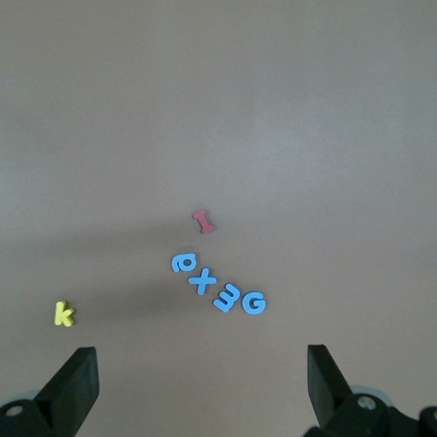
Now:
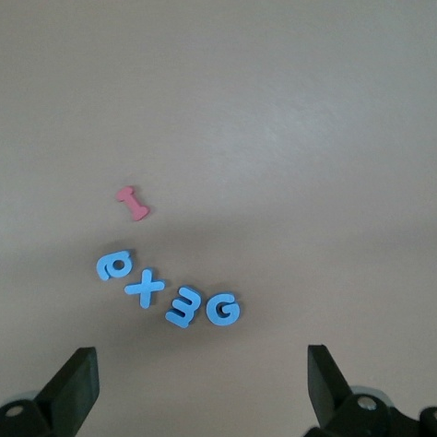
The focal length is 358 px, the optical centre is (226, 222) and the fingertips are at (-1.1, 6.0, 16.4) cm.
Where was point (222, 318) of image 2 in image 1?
[252, 309]
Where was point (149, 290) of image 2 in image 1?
[205, 283]
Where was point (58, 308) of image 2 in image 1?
[139, 287]
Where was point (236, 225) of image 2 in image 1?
[271, 245]
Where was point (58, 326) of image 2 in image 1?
[137, 300]
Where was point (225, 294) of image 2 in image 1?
[257, 292]
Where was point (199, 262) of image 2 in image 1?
[242, 267]
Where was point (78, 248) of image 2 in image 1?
[161, 247]
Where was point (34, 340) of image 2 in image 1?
[118, 307]
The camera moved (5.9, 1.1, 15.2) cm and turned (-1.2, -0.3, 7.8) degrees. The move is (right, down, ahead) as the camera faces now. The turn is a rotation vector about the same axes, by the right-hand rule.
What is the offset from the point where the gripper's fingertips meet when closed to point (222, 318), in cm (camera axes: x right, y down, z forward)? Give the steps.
In image 1: (252, 309)
Lens distortion: small
Corrected for the turn = (252, 309) rotated by (1.2, 0.3, -7.8) degrees = (265, 297)
Disparity in x = 265 - 222 = 43 px
Pixels from centre = 265 - 226 = 39 px
Depth = (focal length * move right - pixels from centre * move ahead) / disparity = (358 * 5.9 - 39 * 15.2) / 43 = (2112.2 - 592.8) / 43 = 1519.4 / 43 = 35.3 cm
Right of the camera = (x - centre x) * depth / focal length = (222 - 226) * 35.3 / 358 = -0.4 cm
Down from the camera = (y - centre y) * depth / focal length = (318 - 222) * 35.3 / 358 = 9.5 cm
From the fingertips = (right, down, depth) - fingertips = (-0.4, 9.5, 35.3) - (-1.1, 6.0, 16.4) = (0.7, 3.5, 18.9) cm
Between the fingers? no
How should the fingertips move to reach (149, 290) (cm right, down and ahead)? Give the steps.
In image 1: (205, 283)
Lens distortion: small
Corrected for the turn = (205, 283) rotated by (1.2, 0.3, -7.8) degrees = (215, 277)
Disparity in x = 215 - 149 = 66 px
Pixels from centre = 215 - 226 = -11 px
Depth = (focal length * move right - pixels from centre * move ahead) / disparity = (358 * 5.9 - (-11) * 15.2) / 66 = (2112.2 - (-167.2)) / 66 = 2279.4 / 66 = 34.5 cm
Right of the camera ≈ -7.5 cm
Down from the camera ≈ 6.7 cm
From the fingertips = (right, down, depth) - fingertips = (-7.5, 6.7, 34.5) - (-1.1, 6.0, 16.4) = (-6.4, 0.7, 18.1) cm
Between the fingers? no
